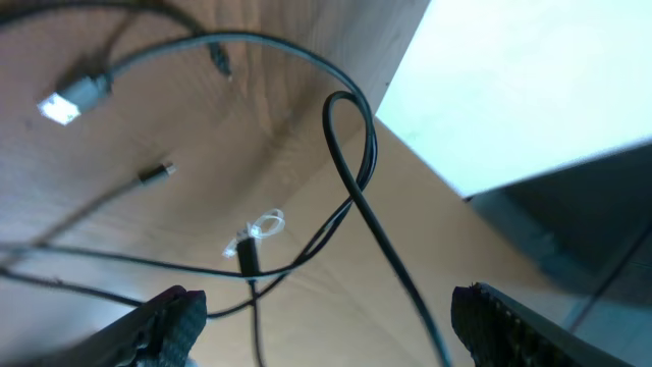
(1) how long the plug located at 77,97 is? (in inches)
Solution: 1.4 in
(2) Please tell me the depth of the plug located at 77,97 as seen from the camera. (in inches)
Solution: 6.7 in
